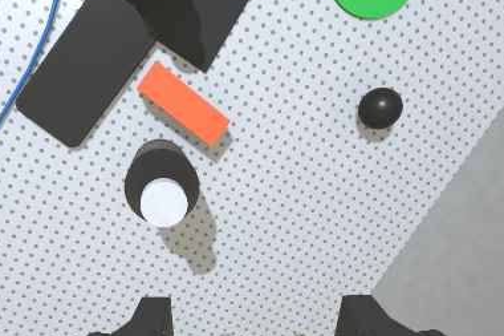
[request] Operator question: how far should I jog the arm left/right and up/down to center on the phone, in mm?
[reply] Adjust 134 mm to the left and 60 mm up.
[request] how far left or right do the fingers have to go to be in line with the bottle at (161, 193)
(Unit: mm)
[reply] It's 48 mm to the left.
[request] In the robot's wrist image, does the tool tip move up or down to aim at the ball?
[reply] I'd say up.
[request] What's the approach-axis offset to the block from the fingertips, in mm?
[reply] 241 mm.
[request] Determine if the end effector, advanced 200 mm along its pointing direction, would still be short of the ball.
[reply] Yes.
